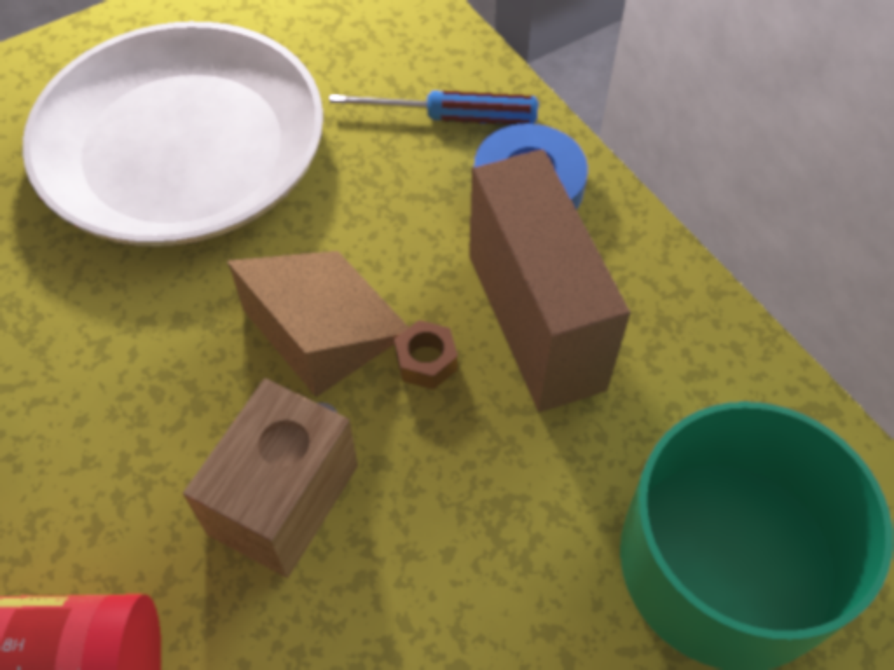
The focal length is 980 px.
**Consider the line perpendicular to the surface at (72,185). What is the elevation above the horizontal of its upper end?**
66°

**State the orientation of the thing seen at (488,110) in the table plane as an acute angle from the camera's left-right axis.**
4°

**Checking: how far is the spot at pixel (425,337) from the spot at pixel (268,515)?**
150 millimetres

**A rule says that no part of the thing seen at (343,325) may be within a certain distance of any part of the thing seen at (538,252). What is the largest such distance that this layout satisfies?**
49 millimetres

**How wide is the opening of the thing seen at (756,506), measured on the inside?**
106 millimetres

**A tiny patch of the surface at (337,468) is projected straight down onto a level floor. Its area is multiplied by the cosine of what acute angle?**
90°

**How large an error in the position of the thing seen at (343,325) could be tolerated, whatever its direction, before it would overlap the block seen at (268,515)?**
25 millimetres

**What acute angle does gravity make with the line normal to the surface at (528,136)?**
0°

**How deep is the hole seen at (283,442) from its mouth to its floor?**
6 millimetres

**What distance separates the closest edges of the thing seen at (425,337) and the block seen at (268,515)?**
56 millimetres

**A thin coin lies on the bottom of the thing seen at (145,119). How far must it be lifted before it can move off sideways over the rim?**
21 millimetres

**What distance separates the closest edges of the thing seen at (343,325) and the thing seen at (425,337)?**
4 millimetres

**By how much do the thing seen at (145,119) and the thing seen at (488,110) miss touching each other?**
11 millimetres

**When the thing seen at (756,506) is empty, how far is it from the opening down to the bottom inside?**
64 millimetres

